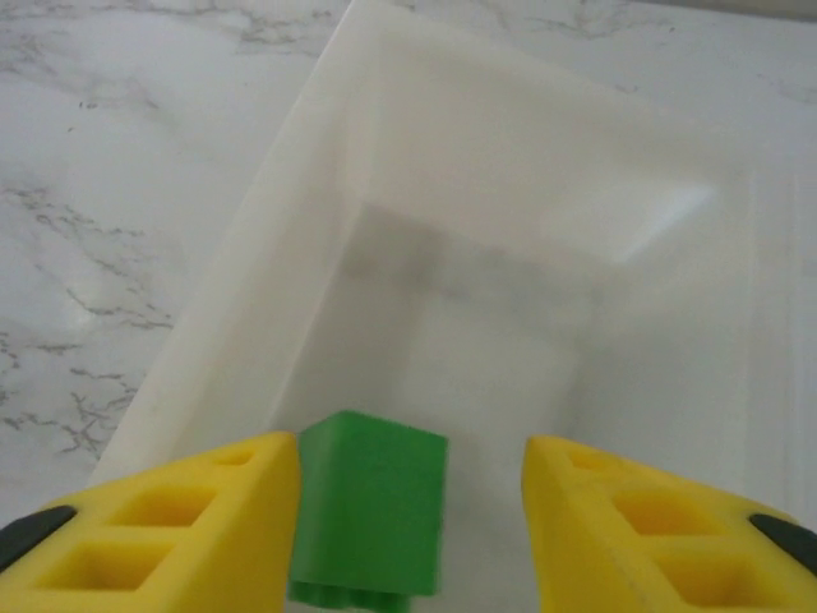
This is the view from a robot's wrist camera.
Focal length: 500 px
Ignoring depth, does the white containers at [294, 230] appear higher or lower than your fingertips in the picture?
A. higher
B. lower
A
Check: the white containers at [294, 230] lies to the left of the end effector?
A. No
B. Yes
B
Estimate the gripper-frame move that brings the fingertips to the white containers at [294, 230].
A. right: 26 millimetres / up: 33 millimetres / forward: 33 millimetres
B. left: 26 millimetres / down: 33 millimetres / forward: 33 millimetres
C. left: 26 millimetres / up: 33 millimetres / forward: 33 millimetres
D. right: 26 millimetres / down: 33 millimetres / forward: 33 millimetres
C
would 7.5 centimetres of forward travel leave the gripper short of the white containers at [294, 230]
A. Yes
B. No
B
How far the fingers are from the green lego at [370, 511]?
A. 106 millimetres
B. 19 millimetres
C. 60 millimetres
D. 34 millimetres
B
